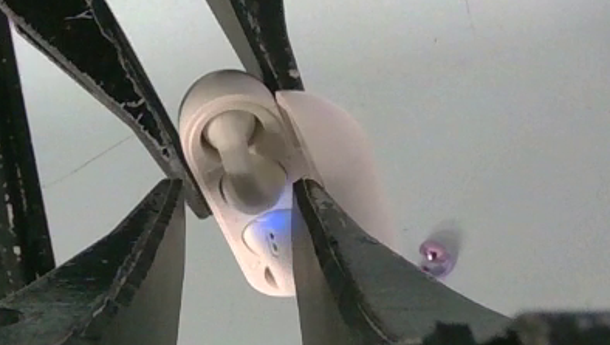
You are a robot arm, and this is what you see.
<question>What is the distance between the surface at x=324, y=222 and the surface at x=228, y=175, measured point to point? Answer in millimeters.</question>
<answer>40mm.</answer>
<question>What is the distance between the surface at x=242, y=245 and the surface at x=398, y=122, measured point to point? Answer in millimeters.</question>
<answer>307mm.</answer>
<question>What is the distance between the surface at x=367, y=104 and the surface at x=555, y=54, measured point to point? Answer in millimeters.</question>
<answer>132mm.</answer>
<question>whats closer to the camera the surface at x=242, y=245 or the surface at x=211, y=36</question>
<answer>The surface at x=242, y=245.</answer>
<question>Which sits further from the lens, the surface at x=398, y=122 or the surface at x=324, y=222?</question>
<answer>The surface at x=398, y=122.</answer>
